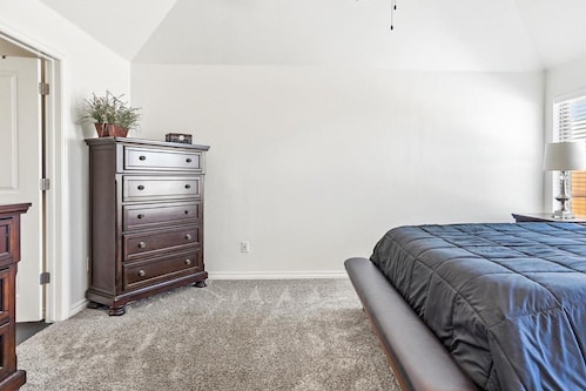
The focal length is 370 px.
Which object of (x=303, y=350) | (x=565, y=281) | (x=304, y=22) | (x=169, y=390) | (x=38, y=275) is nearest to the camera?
(x=565, y=281)

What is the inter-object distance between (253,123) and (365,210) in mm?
1576

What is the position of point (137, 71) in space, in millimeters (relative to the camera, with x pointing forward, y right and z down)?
(4069, -1639, -1331)

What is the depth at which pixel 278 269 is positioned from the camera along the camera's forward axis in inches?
164

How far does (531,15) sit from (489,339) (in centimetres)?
355

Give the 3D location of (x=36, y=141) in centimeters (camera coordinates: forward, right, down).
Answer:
(297, -193, -41)

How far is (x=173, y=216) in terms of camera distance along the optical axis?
3.56 m

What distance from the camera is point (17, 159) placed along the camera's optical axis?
2.97 m

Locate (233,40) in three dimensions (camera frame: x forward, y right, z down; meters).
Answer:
(3.86, -0.61, -1.60)

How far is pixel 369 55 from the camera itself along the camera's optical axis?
395cm

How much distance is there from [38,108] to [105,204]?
0.87 meters

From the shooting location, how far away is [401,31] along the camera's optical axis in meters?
3.72

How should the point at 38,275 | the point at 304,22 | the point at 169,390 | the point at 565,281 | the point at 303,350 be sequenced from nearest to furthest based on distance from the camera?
the point at 565,281, the point at 169,390, the point at 303,350, the point at 38,275, the point at 304,22

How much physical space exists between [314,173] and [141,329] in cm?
223

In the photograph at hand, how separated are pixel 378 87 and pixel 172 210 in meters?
2.53

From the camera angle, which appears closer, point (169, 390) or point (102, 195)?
point (169, 390)

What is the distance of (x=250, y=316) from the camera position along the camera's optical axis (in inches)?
118

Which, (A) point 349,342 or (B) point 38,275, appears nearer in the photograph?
(A) point 349,342

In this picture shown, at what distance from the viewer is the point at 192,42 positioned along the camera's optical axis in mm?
3893

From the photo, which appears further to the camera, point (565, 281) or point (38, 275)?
point (38, 275)

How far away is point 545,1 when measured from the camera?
3.18m

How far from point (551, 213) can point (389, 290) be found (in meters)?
2.78

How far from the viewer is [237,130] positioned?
13.5 ft
